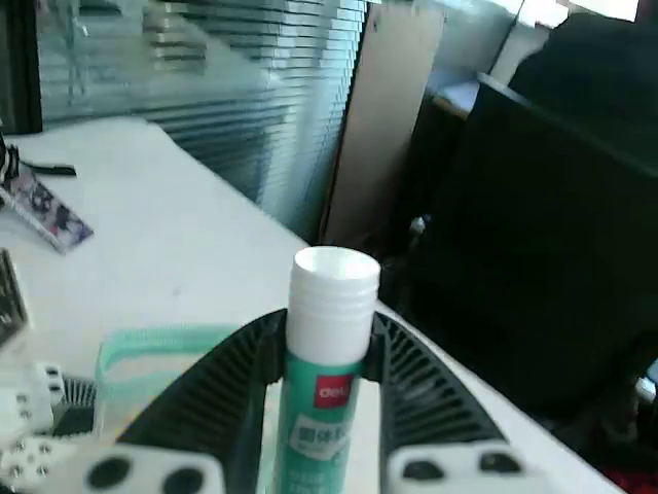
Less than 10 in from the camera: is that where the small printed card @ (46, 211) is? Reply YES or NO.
NO.

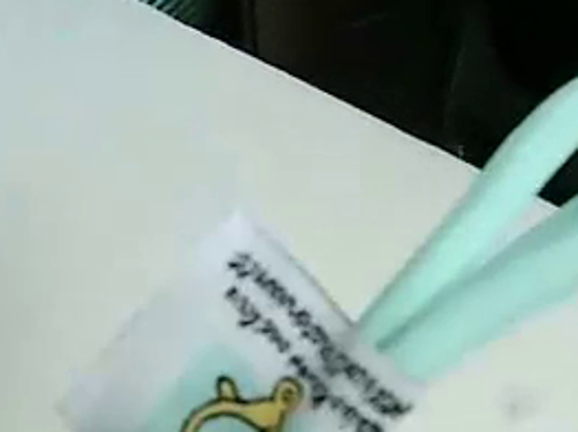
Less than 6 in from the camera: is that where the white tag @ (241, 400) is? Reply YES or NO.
YES.

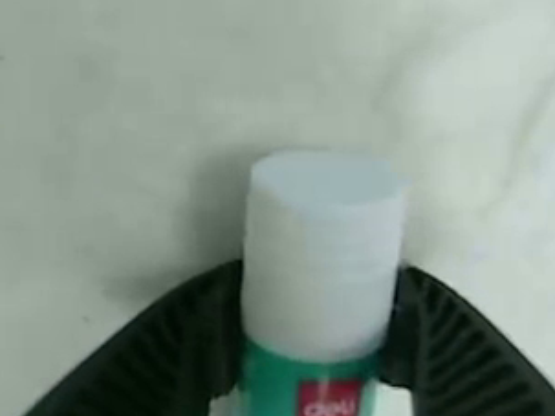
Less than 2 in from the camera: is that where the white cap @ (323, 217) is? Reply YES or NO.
NO.

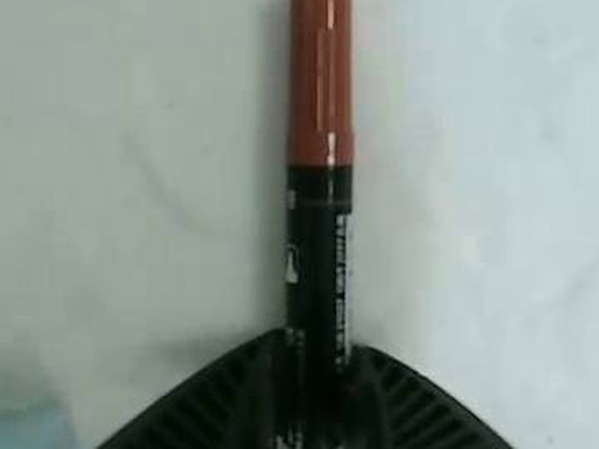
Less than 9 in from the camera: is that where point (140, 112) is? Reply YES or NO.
YES.

